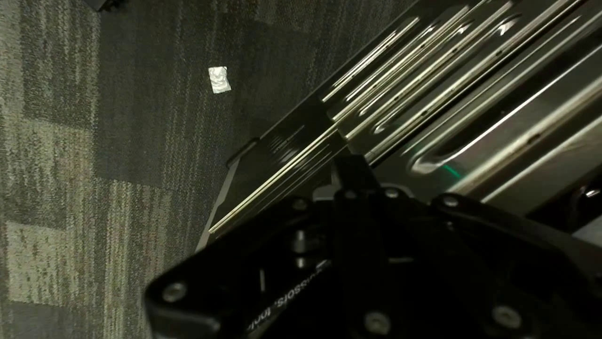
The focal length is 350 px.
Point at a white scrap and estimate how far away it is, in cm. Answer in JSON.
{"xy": [219, 79], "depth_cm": 102.0}
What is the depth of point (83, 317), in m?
1.281
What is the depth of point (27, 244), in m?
1.190
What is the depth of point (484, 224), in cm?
10.8
